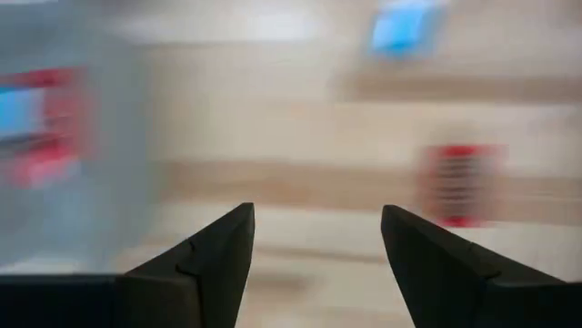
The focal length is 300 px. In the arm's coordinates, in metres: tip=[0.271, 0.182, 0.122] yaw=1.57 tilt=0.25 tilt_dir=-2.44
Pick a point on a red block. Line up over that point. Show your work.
Red block: pixel (459, 182)
Going straight down, the gripper lands at: (331, 161)
Error right in the image ≈ 0.100 m
Error up in the image ≈ -0.014 m
Image right, in the arm's axes = (cos(yaw), sin(yaw)) = (cos(1.57), sin(1.57)) = (0.001, 1.000)
Image up, in the arm's axes = (-sin(yaw), cos(yaw)) = (-1.000, 0.001)
Move = error right × image right + error up × image up = 0.100 × (0.001, 1.000) + (-0.014) × (-1.000, 0.001) = (0.014, 0.100) m
New position = tip + move = (0.271, 0.182) + (0.014, 0.100) = (0.285, 0.282) m
Distance to move = √(0.014² + 0.100²) = 0.101 m
Already lined up (within 0.02 m)? 0.101 ≥ 0.02, so no
